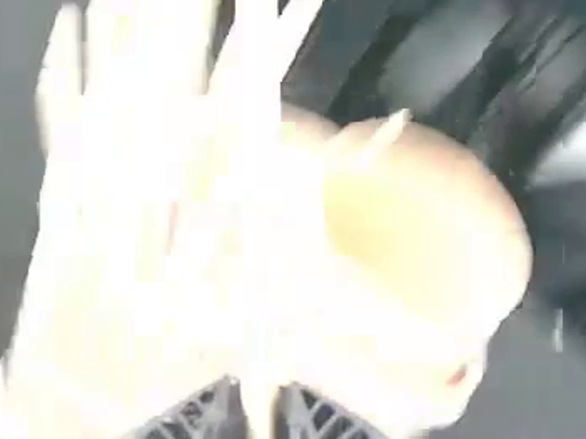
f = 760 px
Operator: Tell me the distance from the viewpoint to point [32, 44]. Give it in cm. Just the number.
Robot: 48.6
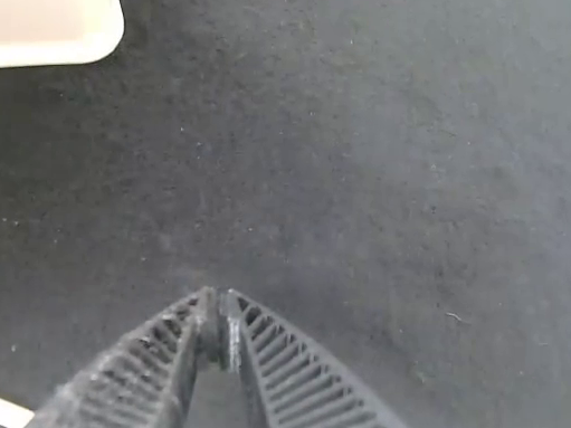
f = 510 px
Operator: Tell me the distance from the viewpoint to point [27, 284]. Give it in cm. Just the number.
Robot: 15.1
